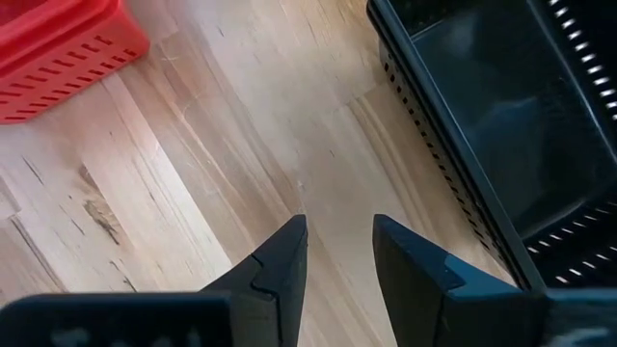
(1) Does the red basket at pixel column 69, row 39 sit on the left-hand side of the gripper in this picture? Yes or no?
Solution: Yes
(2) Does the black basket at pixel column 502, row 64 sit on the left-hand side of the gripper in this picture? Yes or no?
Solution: No
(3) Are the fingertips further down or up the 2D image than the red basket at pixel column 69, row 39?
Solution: Down
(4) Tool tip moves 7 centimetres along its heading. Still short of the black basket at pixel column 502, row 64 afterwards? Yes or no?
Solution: Yes
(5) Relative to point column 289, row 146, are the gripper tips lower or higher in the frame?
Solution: Lower
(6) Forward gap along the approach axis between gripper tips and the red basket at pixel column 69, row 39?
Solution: 4.6 centimetres
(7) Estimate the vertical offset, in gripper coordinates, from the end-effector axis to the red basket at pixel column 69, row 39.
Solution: Up by 6.3 centimetres
